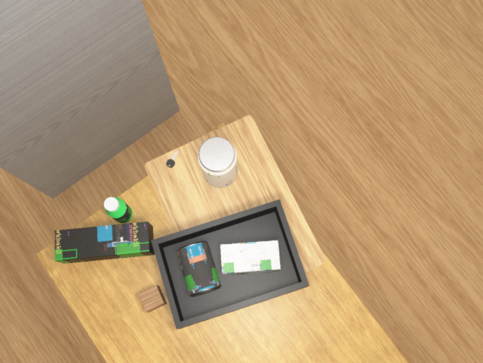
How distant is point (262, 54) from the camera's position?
7.138ft

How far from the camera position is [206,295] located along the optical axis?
129.7 centimetres

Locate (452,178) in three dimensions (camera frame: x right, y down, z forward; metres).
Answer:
(0.761, -0.010, 2.052)

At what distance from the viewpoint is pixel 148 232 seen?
1266mm

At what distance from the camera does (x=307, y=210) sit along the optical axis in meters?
2.034

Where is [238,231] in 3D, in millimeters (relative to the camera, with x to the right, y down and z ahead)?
(-8, 117, 1329)

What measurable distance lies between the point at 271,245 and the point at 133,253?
0.305m

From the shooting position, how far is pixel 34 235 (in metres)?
2.030

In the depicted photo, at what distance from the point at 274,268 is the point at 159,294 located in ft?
0.856

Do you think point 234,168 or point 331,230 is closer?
point 234,168

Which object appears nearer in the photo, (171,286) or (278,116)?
(171,286)

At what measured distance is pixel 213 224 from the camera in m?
1.261

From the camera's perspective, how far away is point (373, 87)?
84.16 inches

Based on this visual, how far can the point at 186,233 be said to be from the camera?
125.8 centimetres

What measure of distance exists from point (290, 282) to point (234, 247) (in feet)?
0.534

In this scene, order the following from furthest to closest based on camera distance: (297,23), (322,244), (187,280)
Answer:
(297,23)
(322,244)
(187,280)

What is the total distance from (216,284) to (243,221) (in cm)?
17.0
